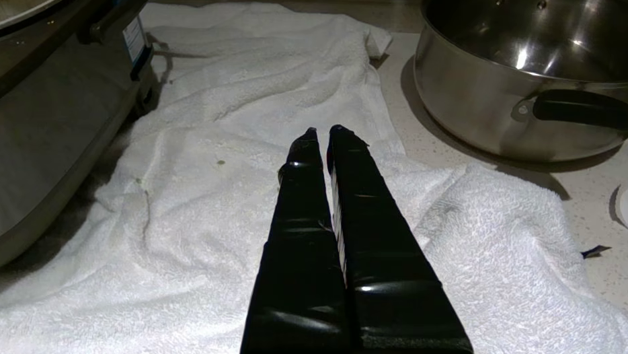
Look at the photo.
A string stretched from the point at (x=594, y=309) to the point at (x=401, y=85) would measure 33cm.
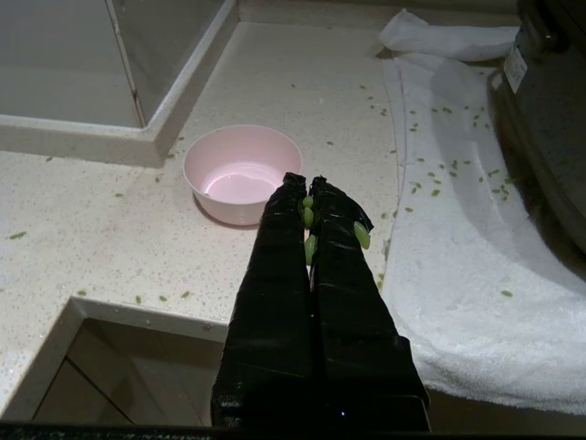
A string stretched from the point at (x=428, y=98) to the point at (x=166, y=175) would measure 37cm.
